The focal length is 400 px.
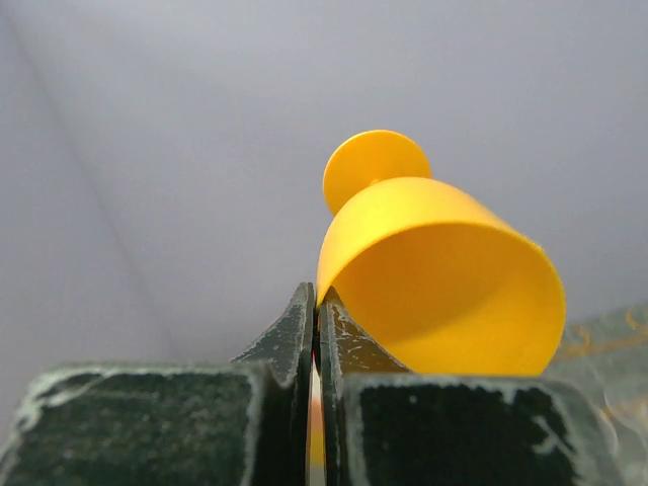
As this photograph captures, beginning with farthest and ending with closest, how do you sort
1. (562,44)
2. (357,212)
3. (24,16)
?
(562,44) > (24,16) > (357,212)

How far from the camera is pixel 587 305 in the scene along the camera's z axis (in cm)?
87.1

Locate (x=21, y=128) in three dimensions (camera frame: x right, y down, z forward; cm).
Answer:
(-37.6, -14.7, 48.9)

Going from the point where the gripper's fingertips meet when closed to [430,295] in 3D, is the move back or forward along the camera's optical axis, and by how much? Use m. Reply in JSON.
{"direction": "forward", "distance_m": 0.030}

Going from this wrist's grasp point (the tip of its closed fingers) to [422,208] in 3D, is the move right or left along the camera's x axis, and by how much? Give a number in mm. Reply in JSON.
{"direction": "right", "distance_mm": 30}

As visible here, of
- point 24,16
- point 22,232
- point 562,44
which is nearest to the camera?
point 22,232

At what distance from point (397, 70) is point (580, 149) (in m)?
0.379

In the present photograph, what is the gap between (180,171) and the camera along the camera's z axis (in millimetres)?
637

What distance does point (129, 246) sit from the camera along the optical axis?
2.201ft

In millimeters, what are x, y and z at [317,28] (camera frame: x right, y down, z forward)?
(-8, -323, 586)

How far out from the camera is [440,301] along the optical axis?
176 mm

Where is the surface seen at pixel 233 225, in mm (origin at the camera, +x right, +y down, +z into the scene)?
(-155, -35, 687)

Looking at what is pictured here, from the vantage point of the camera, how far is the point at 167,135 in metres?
0.612

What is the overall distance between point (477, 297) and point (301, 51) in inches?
21.36

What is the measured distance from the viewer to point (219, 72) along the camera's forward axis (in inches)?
23.22

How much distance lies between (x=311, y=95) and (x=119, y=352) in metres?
0.481

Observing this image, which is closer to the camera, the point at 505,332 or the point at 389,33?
the point at 505,332

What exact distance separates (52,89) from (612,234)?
102.9cm

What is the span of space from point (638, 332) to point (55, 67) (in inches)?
45.92

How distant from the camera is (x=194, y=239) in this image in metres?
0.686

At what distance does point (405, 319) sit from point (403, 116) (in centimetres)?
54.3

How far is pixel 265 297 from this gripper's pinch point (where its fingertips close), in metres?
0.618

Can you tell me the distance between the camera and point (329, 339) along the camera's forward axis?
10.3cm

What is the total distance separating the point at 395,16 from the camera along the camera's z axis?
0.594 meters

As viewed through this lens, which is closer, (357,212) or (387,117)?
(357,212)

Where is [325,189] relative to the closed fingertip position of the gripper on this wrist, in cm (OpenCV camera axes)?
(0.1, -5.7, 12.3)

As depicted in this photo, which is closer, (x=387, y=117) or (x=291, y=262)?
(x=387, y=117)
